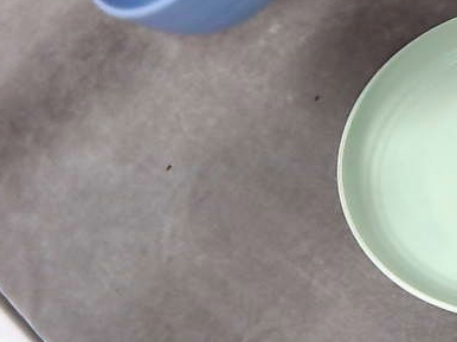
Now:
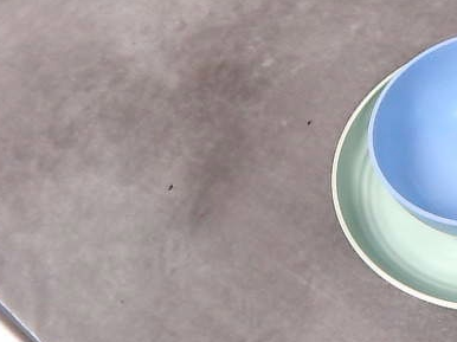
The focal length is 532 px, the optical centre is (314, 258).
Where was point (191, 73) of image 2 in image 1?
[192, 41]
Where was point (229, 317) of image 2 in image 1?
[226, 312]
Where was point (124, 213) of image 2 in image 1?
[121, 195]
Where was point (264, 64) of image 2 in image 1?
[271, 30]
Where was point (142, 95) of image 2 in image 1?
[141, 64]
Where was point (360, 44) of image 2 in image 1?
[375, 8]
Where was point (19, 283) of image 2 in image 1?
[15, 266]
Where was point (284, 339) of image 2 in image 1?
[283, 337]
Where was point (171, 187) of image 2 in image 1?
[169, 167]
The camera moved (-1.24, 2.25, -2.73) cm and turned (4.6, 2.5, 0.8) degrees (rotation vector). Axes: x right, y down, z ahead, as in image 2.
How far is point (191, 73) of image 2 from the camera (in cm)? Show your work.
In image 1: (192, 41)
Lens distortion: small
Without the rotation = (192, 41) rotated by (-4.6, -2.5, -0.8) degrees = (169, 89)
Parallax in x = 169 - 191 = -22 px
Pixels from centre = 169 - 314 = -145 px
Depth = (focal length * move right - pixels from centre * move ahead) / parallax = (532 * (-1.24) - (-145) * (-2.73)) / (-22) = (-659.68 - 395.85) / (-22) = -1055.53 / (-22) = 48.0 cm
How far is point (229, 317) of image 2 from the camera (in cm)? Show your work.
In image 1: (226, 312)
Lens distortion: small
Without the rotation = (226, 312) rotated by (-4.6, -2.5, -0.8) degrees = (202, 358)
Parallax in y = 358 - 317 = 41 px
Pixels from centre = 358 - 258 = 100 px
Depth = (focal length * move down - pixels from centre * move ahead) / parallax = (532 * 2.25 - 100 * (-2.73)) / 41 = (1197 - (-273)) / 41 = 1470 / 41 = 35.9 cm
